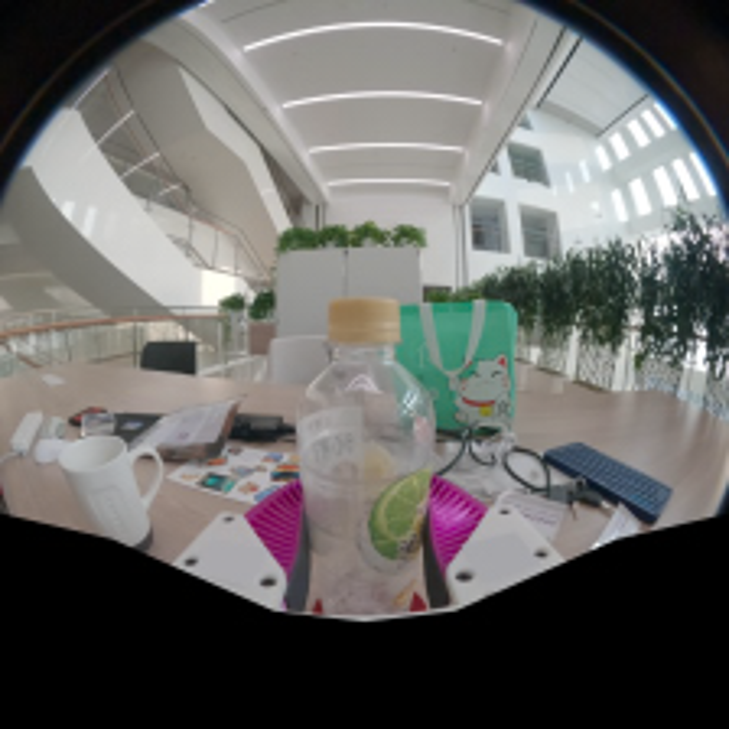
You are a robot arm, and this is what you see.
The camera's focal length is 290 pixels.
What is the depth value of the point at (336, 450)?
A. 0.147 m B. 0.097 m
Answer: B. 0.097 m
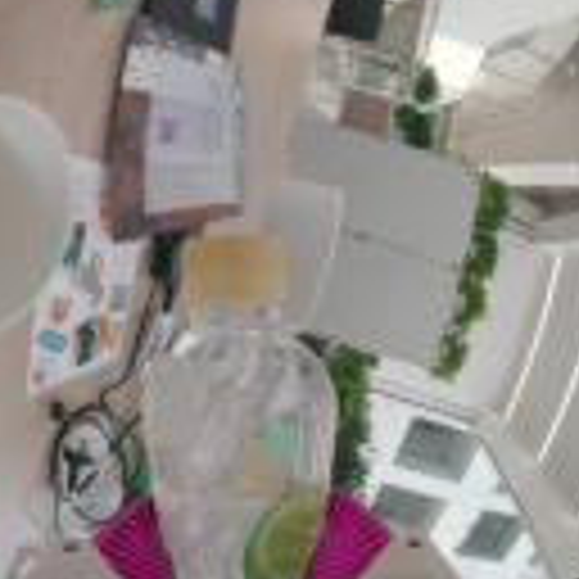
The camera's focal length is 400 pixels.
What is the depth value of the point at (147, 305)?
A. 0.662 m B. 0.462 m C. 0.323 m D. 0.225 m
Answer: B. 0.462 m
